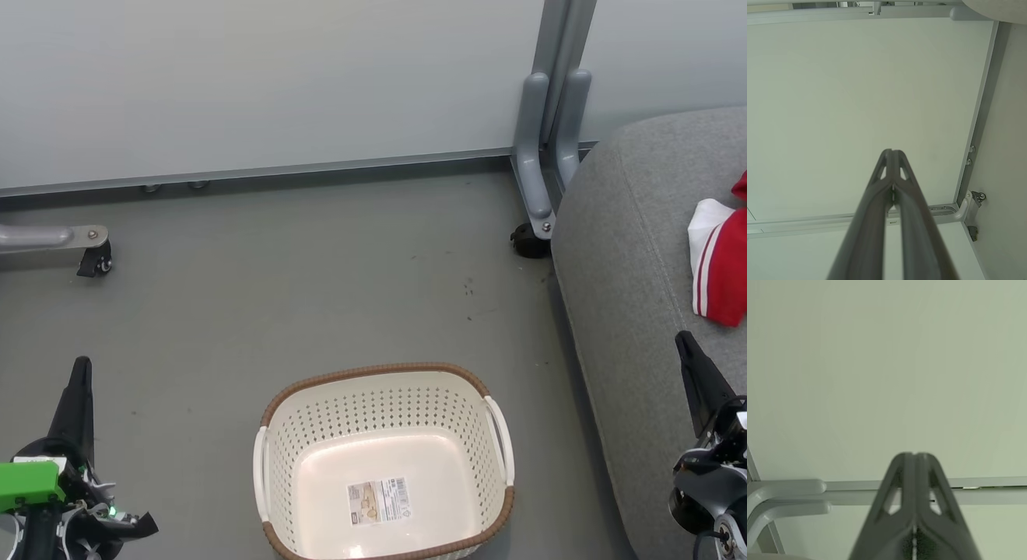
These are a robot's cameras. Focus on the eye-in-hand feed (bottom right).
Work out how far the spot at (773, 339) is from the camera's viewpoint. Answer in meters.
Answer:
0.757m.
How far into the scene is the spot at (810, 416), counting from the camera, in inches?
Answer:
33.0in.
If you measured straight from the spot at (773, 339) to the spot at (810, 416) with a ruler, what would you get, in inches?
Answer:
6.9in.
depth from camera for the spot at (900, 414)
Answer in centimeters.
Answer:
81.4cm.
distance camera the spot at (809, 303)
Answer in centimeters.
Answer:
71.5cm.
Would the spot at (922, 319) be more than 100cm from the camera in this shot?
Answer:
No.
